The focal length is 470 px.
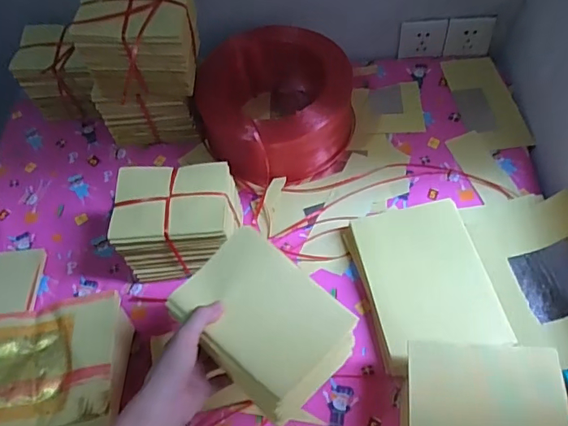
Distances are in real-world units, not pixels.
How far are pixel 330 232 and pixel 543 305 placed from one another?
1.031 feet

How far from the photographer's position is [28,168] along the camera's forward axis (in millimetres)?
852

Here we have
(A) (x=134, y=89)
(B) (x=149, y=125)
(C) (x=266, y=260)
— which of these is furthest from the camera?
(B) (x=149, y=125)

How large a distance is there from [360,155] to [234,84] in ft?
0.818

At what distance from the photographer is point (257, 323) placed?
0.495 meters

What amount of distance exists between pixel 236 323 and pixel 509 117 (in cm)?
62.7

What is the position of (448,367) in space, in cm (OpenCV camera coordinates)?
(18.2, 17.0, 52.5)

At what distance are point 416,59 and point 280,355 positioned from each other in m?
0.683

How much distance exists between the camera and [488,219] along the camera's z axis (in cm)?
73.6

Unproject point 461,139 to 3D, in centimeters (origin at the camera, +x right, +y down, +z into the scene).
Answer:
(30.9, -12.8, 82.2)

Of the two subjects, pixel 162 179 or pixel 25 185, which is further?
pixel 25 185

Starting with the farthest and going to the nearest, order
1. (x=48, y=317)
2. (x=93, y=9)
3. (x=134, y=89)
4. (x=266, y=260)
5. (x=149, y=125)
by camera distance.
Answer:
(x=149, y=125)
(x=134, y=89)
(x=93, y=9)
(x=48, y=317)
(x=266, y=260)

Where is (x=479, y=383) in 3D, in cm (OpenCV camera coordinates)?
(21.3, 18.5, 51.6)

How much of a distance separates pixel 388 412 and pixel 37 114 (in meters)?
0.812

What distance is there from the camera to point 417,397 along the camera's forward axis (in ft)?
1.706

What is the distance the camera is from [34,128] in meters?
0.893

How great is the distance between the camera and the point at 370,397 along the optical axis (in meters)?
0.627

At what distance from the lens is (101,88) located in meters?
0.770

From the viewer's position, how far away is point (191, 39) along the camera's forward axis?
2.387ft

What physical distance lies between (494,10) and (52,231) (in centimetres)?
86.8

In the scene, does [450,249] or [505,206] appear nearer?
[450,249]

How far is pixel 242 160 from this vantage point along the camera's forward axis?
838 mm

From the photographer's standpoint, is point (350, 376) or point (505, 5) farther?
point (505, 5)
